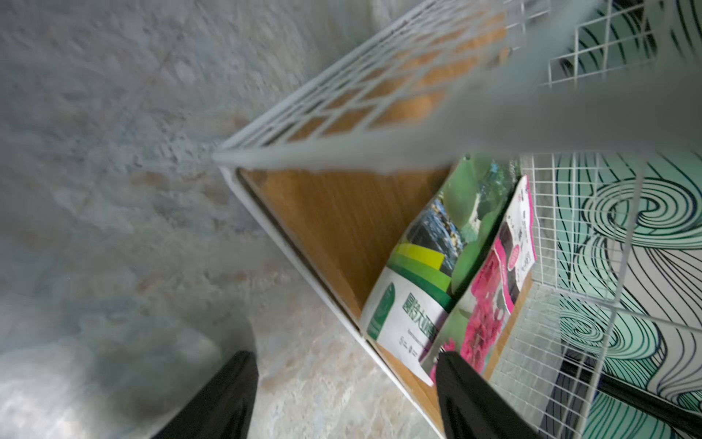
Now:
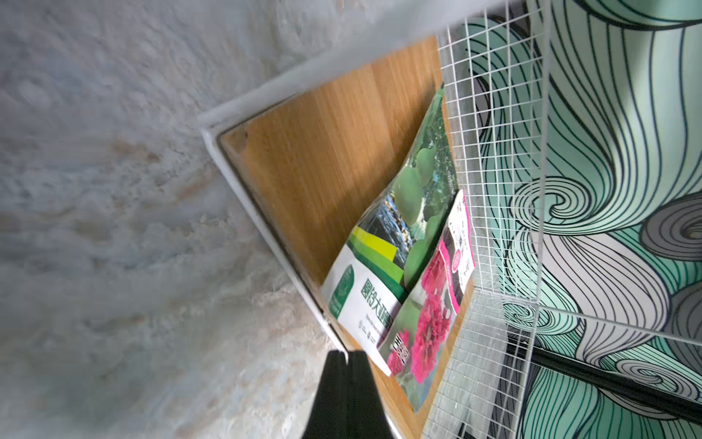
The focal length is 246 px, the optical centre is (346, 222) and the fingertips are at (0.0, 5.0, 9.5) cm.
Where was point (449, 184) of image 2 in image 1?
[510, 171]
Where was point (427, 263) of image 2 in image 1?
[480, 267]
